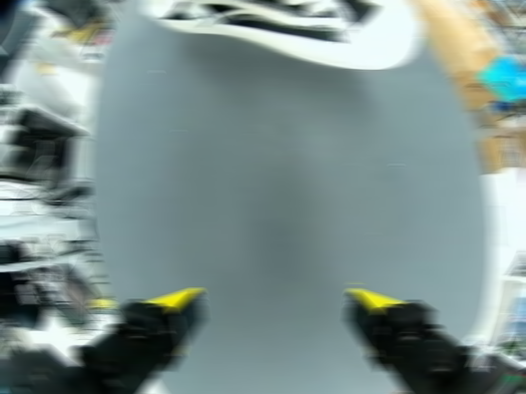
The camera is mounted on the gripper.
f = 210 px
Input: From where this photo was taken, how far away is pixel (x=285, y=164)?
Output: approx. 23.4 centimetres
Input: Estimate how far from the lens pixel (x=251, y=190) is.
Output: approx. 23.1 centimetres
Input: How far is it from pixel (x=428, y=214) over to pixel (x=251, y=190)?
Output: approx. 25.6 centimetres
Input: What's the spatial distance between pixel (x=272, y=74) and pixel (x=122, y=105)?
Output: approx. 22.1 centimetres
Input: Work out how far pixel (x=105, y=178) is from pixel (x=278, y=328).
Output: approx. 30.0 centimetres
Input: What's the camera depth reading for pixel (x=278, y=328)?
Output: approx. 21.9 centimetres
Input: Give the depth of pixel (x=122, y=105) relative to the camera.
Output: approx. 23.7 centimetres
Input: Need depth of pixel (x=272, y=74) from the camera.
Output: approx. 24.4 centimetres
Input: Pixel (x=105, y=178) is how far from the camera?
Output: approx. 22.8 centimetres
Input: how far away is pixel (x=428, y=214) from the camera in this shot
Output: approx. 23.5 centimetres
